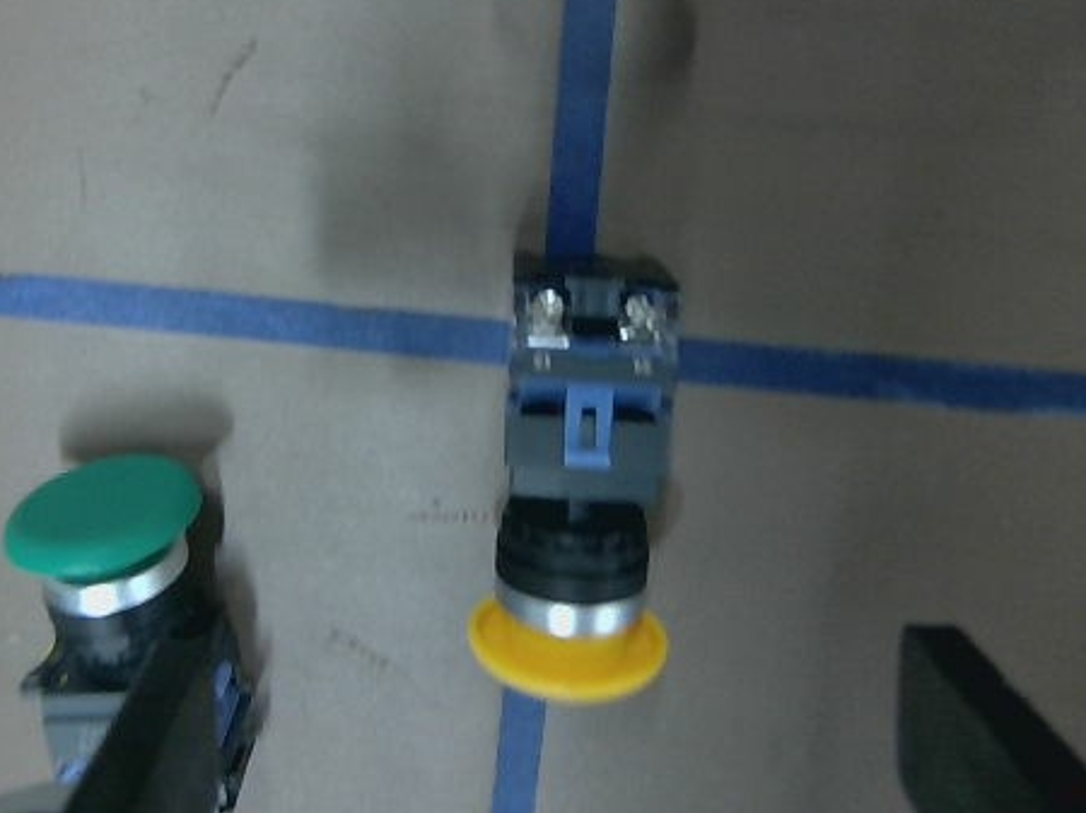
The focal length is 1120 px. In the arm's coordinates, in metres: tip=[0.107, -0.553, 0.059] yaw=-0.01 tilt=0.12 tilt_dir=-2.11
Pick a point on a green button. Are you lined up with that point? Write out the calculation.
Green button: pixel (107, 517)
Where the gripper would land: (545, 519)
Offset right in the image ≈ -0.086 m
Offset up in the image ≈ -0.005 m
Image right, in the arm's axes = (cos(yaw), sin(yaw)) = (cos(-0.01), sin(-0.01)) = (1.000, -0.010)
Image up, in the arm's axes = (-sin(yaw), cos(yaw)) = (0.010, 1.000)
Move = offset right * image right + offset up * image up = -0.086 * (1.000, -0.010) + (-0.005) * (0.010, 1.000) = (-0.086, -0.004) m
New position = tip + move = (0.107, -0.553) + (-0.086, -0.004) = (0.021, -0.557) m
Distance to move = sqrt((-0.086)^2 + (-0.004)^2) = 0.086 m
Lined up (within 0.02 m)? 0.086 >= 0.02, so no
